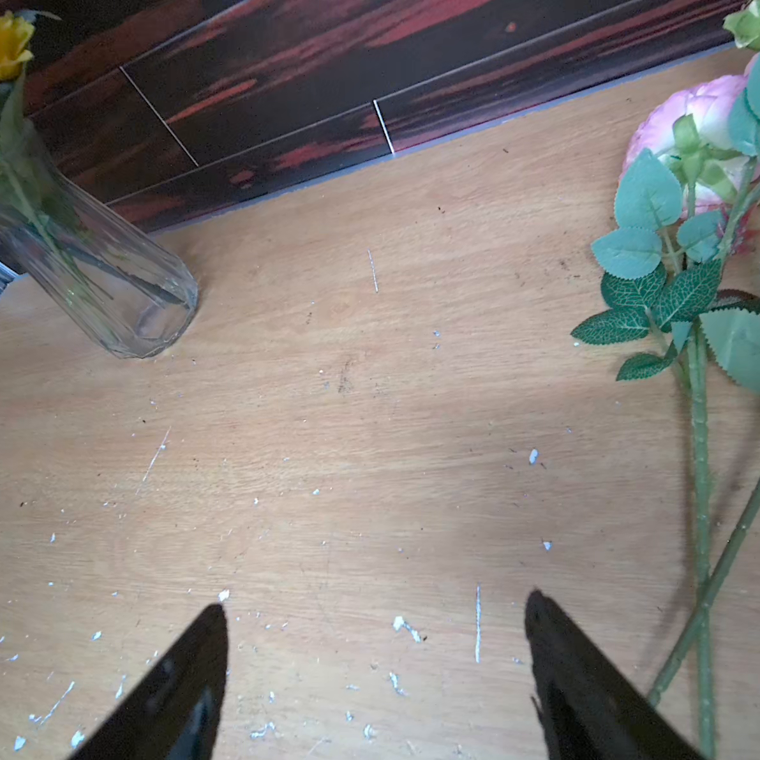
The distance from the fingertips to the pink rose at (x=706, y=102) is 32.6 centimeters.
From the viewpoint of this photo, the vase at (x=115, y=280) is 37.6 centimeters away.
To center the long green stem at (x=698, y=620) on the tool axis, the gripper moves 13.9 centimeters right and 7.8 centimeters down.
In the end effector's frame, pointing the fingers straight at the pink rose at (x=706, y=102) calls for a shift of 19.8 centimeters right and 11.2 centimeters up.
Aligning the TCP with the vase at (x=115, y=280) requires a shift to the left.
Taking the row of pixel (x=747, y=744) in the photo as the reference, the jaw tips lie above it.
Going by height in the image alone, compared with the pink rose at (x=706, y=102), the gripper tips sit lower.
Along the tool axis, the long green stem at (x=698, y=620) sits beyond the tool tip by 5.8 centimeters.
